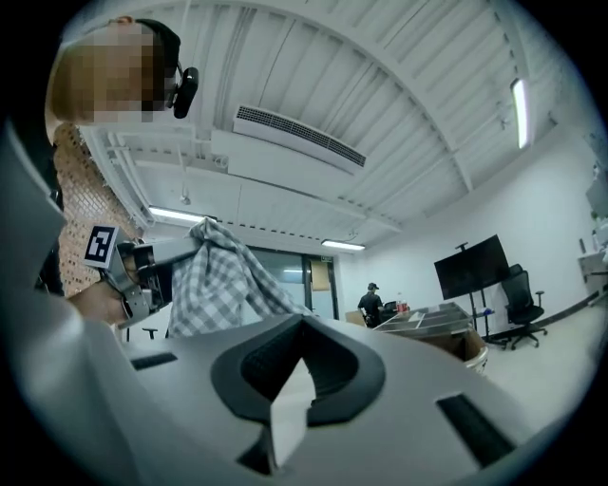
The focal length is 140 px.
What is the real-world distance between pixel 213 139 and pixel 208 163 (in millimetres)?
662

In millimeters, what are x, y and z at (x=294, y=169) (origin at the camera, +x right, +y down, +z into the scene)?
(-97, -811, 1513)

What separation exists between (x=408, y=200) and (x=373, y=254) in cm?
187.8

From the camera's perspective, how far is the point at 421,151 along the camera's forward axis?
148.9cm

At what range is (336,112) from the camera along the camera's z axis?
118.8 cm

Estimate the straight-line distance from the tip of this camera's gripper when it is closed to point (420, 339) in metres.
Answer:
0.61

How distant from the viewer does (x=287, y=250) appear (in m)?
3.82

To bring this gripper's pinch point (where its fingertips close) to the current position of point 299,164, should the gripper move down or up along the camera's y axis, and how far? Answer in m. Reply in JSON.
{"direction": "up", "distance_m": 0.891}

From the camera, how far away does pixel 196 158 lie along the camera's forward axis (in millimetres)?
1521

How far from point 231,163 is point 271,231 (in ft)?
6.95

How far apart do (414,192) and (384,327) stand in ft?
8.82

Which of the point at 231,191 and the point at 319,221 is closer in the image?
the point at 231,191

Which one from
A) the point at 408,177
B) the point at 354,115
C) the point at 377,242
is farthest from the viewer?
the point at 377,242

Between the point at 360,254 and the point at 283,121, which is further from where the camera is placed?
the point at 360,254

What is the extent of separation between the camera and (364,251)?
423.0 cm

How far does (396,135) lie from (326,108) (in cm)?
94.0

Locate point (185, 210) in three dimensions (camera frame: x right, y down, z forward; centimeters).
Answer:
(-242.1, -64.1, 242.9)

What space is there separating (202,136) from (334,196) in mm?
1862

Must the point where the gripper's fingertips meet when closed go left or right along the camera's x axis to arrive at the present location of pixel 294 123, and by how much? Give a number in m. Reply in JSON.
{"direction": "left", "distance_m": 0.073}

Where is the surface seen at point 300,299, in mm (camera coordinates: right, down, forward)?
(-75, 1478, 3491)

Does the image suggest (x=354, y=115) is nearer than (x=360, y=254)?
Yes

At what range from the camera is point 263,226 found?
3180mm

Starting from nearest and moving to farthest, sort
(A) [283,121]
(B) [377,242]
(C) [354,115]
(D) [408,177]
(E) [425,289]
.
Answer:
(A) [283,121] < (C) [354,115] < (D) [408,177] < (E) [425,289] < (B) [377,242]

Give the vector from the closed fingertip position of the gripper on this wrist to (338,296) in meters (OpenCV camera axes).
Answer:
(0.977, 1.479, 3.659)

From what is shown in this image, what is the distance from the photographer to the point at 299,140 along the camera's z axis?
119.4cm

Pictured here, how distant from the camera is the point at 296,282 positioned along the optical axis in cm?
365.0

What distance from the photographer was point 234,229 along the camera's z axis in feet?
9.96
